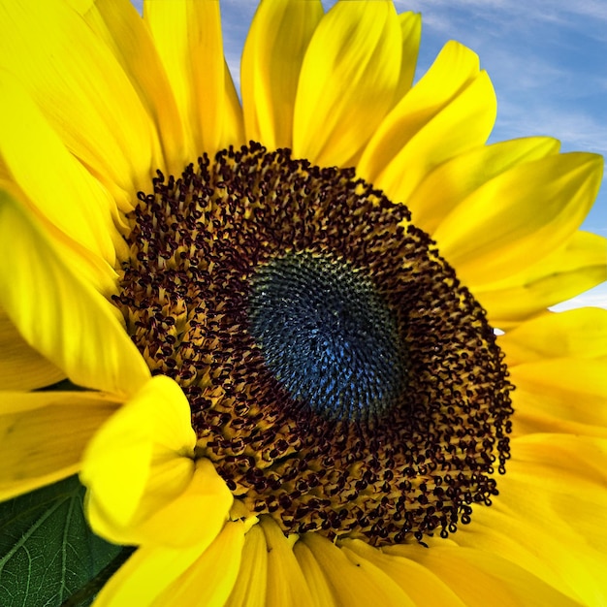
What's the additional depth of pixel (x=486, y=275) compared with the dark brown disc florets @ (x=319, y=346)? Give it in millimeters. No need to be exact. 61 mm
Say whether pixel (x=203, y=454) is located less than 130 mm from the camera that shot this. No
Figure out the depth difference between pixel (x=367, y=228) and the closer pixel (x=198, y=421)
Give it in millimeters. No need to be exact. 77 mm
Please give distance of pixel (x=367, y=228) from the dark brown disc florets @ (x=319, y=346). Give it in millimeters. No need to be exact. 57 mm
